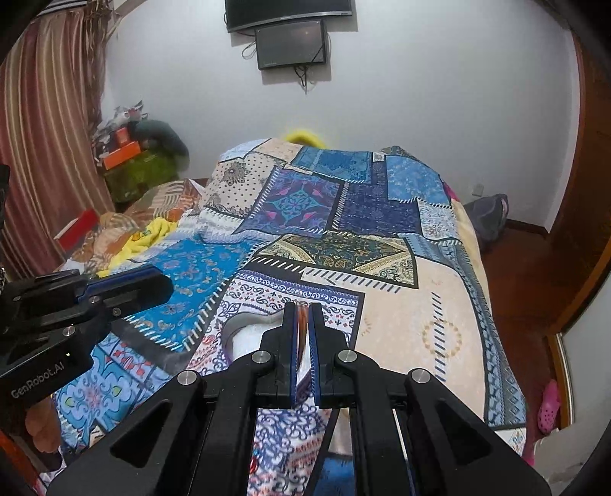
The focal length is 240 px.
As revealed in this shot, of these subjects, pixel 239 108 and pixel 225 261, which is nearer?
pixel 225 261

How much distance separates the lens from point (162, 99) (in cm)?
129.7

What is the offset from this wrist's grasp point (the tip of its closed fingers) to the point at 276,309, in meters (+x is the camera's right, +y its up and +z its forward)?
(-0.026, -0.031, 0.146)

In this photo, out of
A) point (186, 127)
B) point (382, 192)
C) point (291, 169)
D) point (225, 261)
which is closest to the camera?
point (225, 261)

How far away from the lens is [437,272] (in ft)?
1.034

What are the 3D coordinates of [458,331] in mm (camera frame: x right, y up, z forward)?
(194, -96, 226)

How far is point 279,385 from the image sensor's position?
68 millimetres

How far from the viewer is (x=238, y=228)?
51.6 cm

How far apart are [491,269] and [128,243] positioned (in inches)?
66.92

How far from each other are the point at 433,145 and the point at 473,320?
4.295 feet

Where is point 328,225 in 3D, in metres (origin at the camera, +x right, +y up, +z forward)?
(0.064, 0.056, 0.489)

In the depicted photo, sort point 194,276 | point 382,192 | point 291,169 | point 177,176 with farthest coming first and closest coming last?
point 177,176 → point 291,169 → point 382,192 → point 194,276

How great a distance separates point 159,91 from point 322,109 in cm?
127.2

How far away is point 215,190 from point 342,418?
581mm

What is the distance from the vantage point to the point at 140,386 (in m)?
0.186

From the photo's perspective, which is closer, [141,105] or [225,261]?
[225,261]

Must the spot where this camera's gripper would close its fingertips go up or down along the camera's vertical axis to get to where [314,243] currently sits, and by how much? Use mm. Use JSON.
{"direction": "up", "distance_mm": 50}

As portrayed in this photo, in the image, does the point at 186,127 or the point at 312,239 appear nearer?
the point at 312,239

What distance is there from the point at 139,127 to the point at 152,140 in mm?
147

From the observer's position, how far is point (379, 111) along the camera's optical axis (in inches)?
43.99

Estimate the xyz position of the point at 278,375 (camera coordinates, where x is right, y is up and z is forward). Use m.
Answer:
(-0.006, -0.041, 0.072)

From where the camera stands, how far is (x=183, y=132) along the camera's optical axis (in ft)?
4.788

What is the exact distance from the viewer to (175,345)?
0.236 metres

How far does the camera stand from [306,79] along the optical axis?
42.94 inches

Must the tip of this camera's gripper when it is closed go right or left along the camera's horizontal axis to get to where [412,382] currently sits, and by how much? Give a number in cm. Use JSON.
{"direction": "right", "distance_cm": 3.6}

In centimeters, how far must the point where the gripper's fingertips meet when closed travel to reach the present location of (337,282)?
17.8

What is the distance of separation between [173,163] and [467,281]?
1.921 metres
